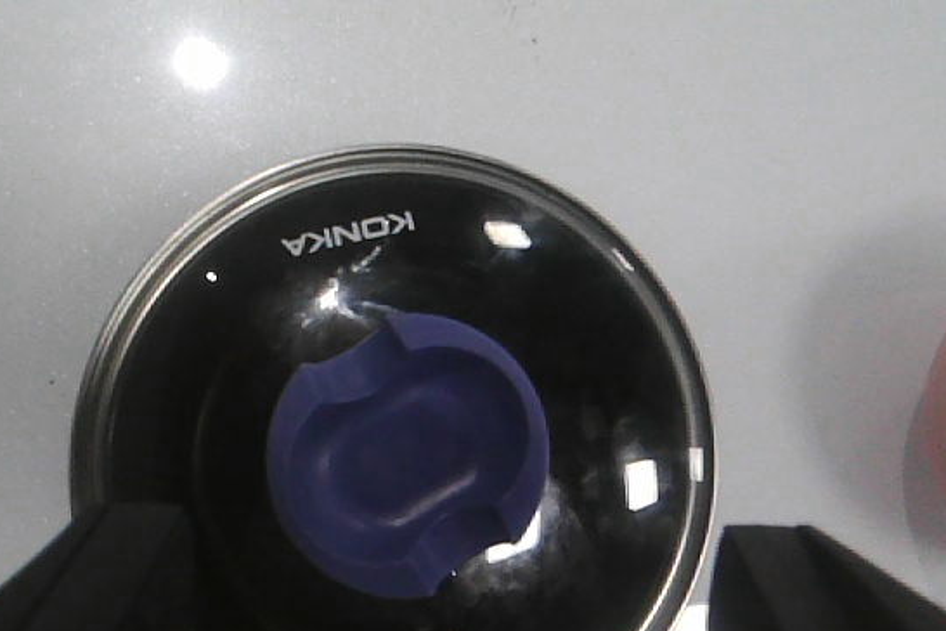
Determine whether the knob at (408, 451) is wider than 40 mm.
Yes
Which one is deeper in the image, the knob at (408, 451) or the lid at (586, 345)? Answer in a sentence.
The lid is further.
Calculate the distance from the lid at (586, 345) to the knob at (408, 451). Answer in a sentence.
They're about 71 mm apart.
